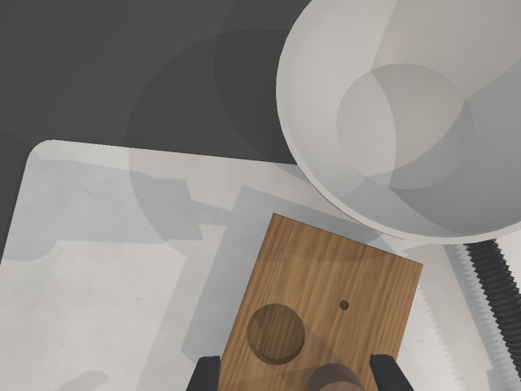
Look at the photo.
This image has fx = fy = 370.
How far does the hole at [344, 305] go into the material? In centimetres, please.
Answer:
0.7
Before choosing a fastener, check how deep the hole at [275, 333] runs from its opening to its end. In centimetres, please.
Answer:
1.2
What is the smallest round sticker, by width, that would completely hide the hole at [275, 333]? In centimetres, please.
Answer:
2.8
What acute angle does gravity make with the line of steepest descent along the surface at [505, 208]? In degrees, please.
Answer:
27
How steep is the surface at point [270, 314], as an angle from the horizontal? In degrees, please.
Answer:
0
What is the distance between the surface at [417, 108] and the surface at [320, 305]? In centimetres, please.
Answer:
12.6
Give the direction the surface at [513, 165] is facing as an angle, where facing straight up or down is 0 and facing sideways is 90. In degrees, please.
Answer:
50
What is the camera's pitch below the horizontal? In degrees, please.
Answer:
78
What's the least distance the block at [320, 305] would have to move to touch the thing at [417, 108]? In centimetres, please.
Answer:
1.1
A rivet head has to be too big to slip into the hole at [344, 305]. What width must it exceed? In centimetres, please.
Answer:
0.4
